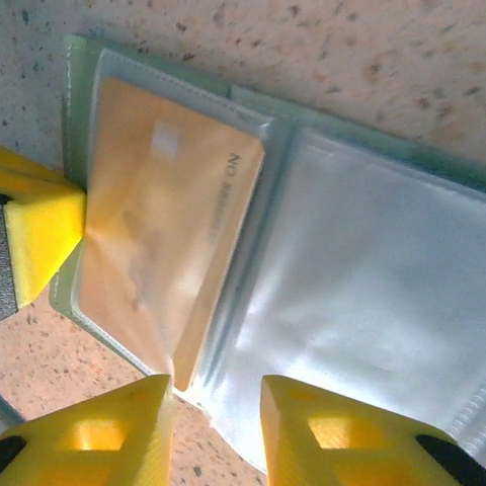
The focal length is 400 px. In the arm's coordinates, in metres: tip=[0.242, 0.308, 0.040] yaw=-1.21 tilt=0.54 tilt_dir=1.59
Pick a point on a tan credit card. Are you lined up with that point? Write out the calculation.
Tan credit card: at (160, 223)
Going straight down, the gripper lands at: (251, 354)
Gap right in the picture ≈ -0.030 m
Gap up in the picture ≈ 0.035 m
Picture right, in the arm's axes = (cos(yaw), sin(yaw)) = (cos(-1.21), sin(-1.21)) = (0.353, -0.936)
Picture up, in the arm's axes = (-sin(yaw), cos(yaw)) = (0.936, 0.353)
Move = gap right * picture right + gap up * picture up = -0.030 * (0.353, -0.936) + 0.035 * (0.936, 0.353) = (0.022, 0.040) m
New position = tip + move = (0.242, 0.308) + (0.022, 0.040) = (0.264, 0.348) m
Length of the move = sqrt(0.022^2 + 0.040^2) = 0.046 m
Lined up (within 0.02 m)? 0.046 >= 0.02, so no
